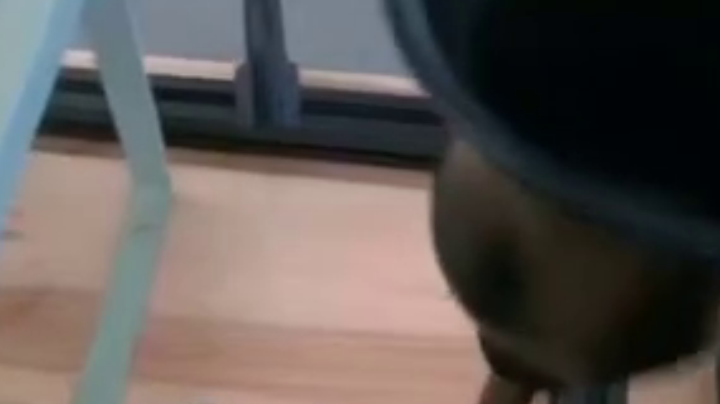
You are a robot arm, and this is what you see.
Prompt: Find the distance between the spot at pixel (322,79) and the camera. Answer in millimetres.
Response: about 331 mm

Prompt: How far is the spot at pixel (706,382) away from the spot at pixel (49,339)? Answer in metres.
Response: about 0.221 m

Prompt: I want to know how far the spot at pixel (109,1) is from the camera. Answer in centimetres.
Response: about 23.0 cm

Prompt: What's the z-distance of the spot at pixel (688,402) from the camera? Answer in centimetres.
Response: about 27.2 cm

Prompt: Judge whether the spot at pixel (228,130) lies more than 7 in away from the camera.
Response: yep

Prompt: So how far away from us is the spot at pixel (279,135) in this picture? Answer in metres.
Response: about 0.313 m

